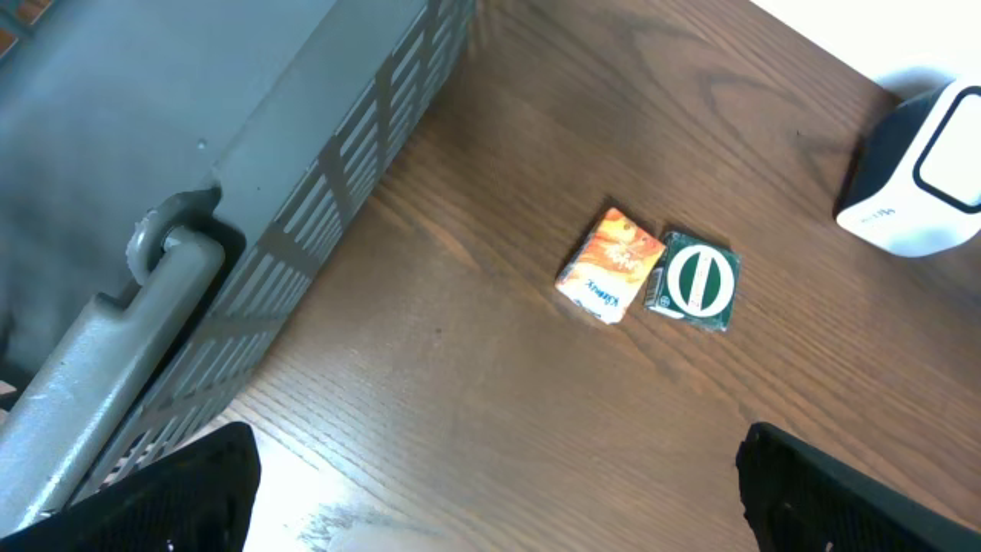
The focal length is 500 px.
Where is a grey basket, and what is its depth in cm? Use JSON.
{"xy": [236, 236], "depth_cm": 16.9}
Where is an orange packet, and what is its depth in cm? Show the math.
Location: (604, 275)
Edge pixels: (583, 307), (639, 228)
Apparent span = √((639 - 583)² + (307 - 228)²) = 97 px
True span ≈ 7.4 cm
Depth = focal length · true span / apparent span = 500 · 7.4 / 97 = 38.1 cm
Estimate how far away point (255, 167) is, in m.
0.171
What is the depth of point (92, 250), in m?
0.340
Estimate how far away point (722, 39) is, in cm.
45.0
